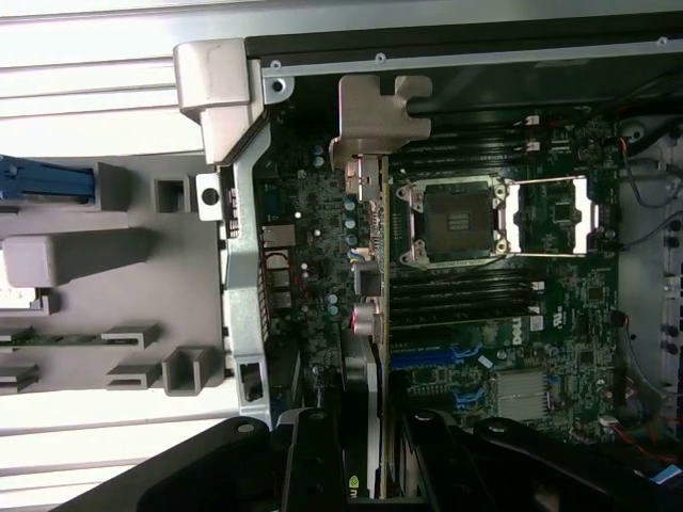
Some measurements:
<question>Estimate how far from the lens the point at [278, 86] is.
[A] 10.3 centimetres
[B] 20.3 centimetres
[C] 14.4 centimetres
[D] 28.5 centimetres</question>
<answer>B</answer>
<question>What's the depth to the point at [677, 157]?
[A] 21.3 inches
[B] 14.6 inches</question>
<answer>B</answer>
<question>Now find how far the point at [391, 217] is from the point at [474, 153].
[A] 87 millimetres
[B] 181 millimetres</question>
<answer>A</answer>
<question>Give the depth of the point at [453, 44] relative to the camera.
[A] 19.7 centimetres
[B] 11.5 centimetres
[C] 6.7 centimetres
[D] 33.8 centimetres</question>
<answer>A</answer>
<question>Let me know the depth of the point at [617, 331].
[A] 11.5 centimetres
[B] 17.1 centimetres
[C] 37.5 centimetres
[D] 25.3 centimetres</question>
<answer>C</answer>
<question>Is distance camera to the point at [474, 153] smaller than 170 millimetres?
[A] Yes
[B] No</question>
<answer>B</answer>
